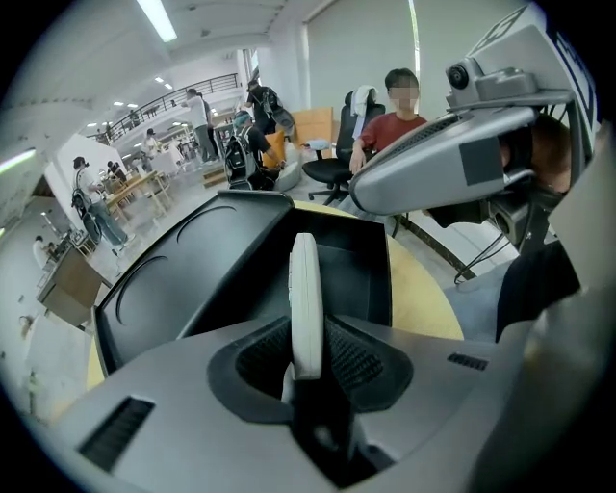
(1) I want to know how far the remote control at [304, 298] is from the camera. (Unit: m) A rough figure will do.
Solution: 0.09 m.
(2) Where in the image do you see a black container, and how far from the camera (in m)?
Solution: [192, 280], 0.12 m
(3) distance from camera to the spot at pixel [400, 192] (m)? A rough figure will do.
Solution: 0.07 m.
